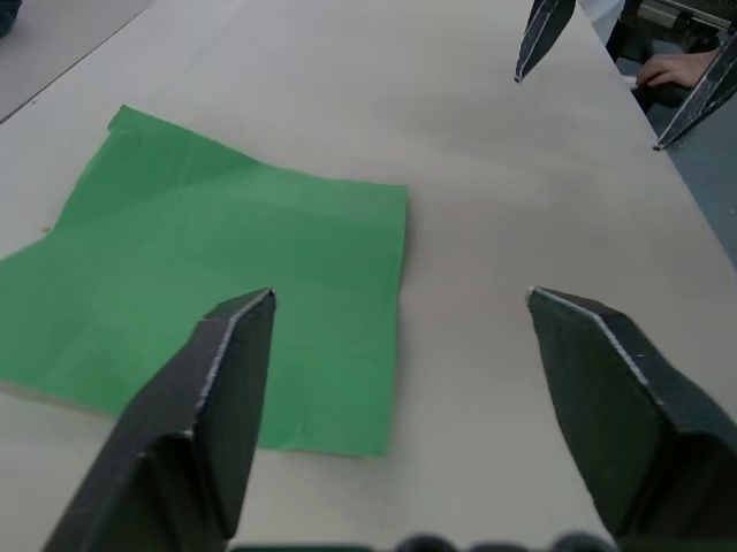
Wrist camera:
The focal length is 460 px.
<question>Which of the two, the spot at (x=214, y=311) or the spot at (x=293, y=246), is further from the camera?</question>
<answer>spot at (x=293, y=246)</answer>
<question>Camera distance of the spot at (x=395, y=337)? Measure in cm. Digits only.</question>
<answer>18.9</answer>
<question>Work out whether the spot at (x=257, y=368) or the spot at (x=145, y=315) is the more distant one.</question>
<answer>spot at (x=145, y=315)</answer>
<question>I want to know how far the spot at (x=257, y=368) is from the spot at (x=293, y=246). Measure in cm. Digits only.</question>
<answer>14.1</answer>
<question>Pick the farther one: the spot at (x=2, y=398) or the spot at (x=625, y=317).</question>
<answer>spot at (x=2, y=398)</answer>
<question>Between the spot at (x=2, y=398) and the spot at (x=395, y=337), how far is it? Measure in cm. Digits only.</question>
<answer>14.2</answer>
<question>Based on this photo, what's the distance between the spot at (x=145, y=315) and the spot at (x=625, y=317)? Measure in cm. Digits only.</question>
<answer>17.3</answer>
